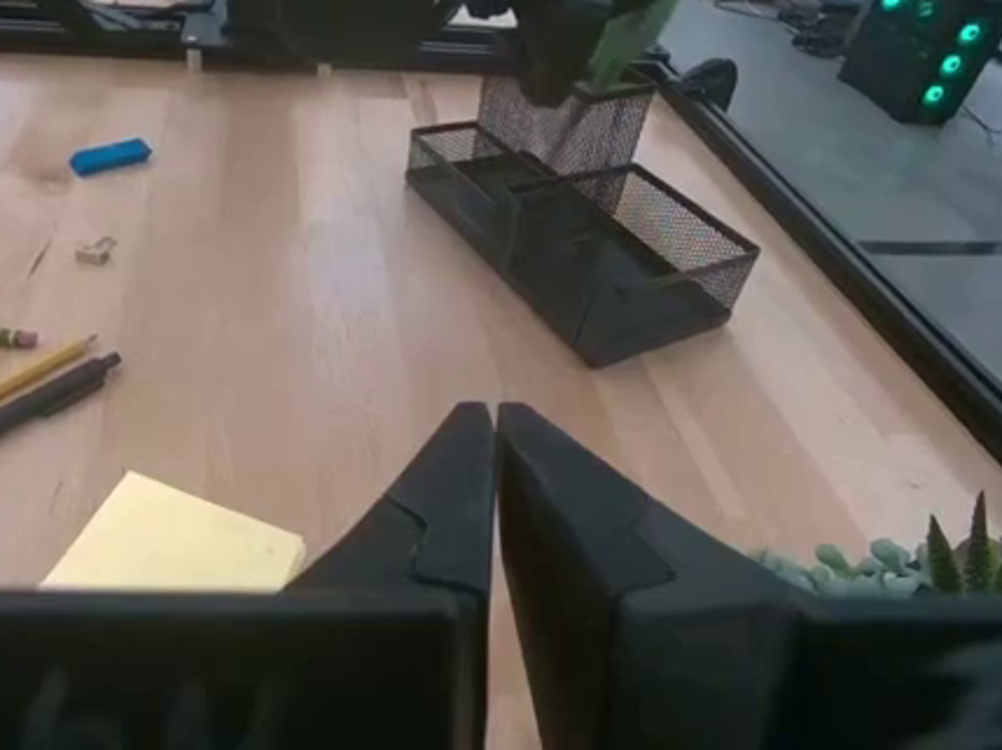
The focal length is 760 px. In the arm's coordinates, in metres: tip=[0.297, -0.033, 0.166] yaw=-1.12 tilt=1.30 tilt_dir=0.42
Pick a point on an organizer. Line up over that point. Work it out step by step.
Organizer: pixel (582, 225)
Where the gripper would land: below the picture
Error right in the picture: about 0.107 m
Error up in the picture: about 0.344 m
Picture right, in the arm's axes = (cos(yaw), sin(yaw)) = (cos(-1.12), sin(-1.12)) = (0.436, -0.900)
Picture up, in the arm's axes = (-sin(yaw), cos(yaw)) = (0.900, 0.436)
Move = error right * picture right + error up * picture up = 0.107 * (0.436, -0.900) + 0.344 * (0.900, 0.436) = (0.356, 0.054) m
New position = tip + move = (0.297, -0.033) + (0.356, 0.054) = (0.653, 0.021) m
Length of the move = sqrt(0.356^2 + 0.054^2) = 0.360 m
Lined up before moving (within 0.02 m)? 0.360 >= 0.02, so no
